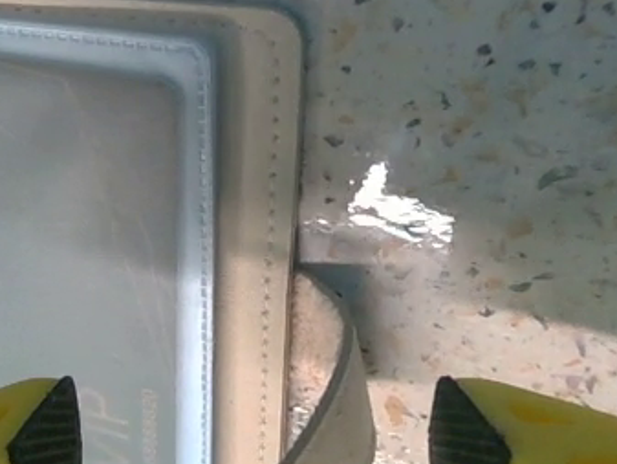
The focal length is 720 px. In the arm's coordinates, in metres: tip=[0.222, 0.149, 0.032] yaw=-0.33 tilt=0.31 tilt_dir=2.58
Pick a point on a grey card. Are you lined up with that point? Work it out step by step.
Grey card: pixel (50, 266)
Spot straight below the gripper: (302, 300)
Gap right in the image ≈ -0.047 m
Gap up in the image ≈ -0.001 m
Image right, in the arm's axes = (cos(yaw), sin(yaw)) = (cos(-0.33), sin(-0.33)) = (0.946, -0.324)
Image up, in the arm's axes = (-sin(yaw), cos(yaw)) = (0.324, 0.946)
Move = gap right * image right + gap up * image up = -0.047 * (0.946, -0.324) + (-0.001) * (0.324, 0.946) = (-0.045, 0.014) m
Goal = tip + move = (0.222, 0.149) + (-0.045, 0.014) = (0.177, 0.163) m
Distance to move = sqrt((-0.045)^2 + 0.014^2) = 0.047 m
Lined up (within 0.02 m)? 0.047 >= 0.02, so no
